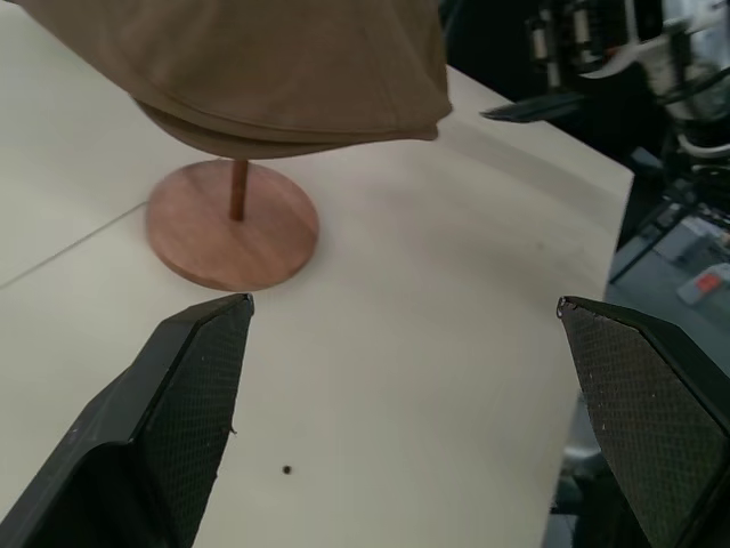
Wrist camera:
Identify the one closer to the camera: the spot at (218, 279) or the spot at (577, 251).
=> spot at (218, 279)
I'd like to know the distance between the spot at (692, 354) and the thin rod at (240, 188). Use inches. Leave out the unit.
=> 12.5
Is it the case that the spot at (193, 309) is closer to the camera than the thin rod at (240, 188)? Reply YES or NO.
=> YES
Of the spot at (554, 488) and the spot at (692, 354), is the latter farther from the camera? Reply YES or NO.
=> NO
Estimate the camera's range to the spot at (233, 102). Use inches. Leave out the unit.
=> 6.6
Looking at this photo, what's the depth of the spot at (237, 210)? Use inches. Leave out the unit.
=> 14.0
